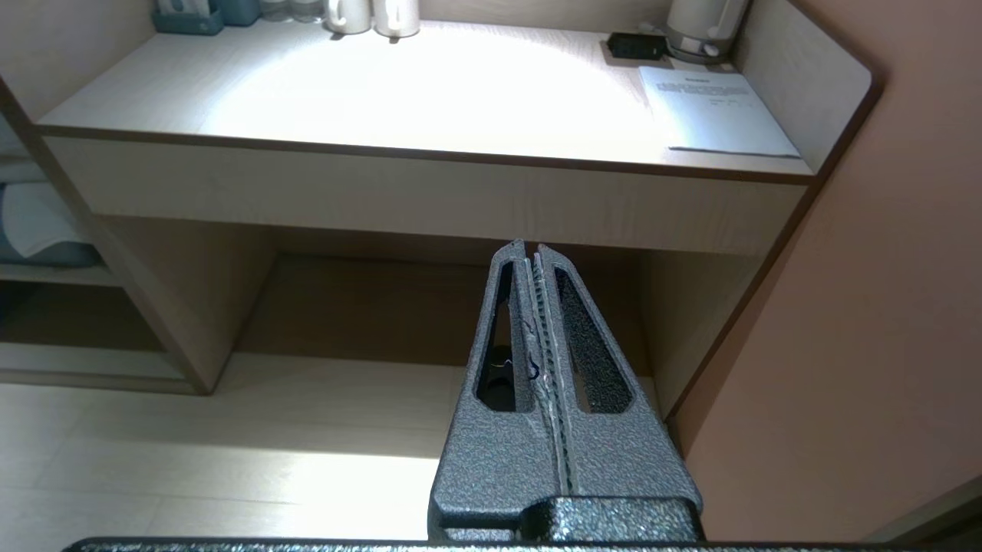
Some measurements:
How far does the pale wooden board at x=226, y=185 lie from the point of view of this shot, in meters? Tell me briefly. The pale wooden board at x=226, y=185 has a depth from the camera of 0.771 m.
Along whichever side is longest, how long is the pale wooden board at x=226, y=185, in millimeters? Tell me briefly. Physically, the pale wooden board at x=226, y=185 is about 1121 mm in length.
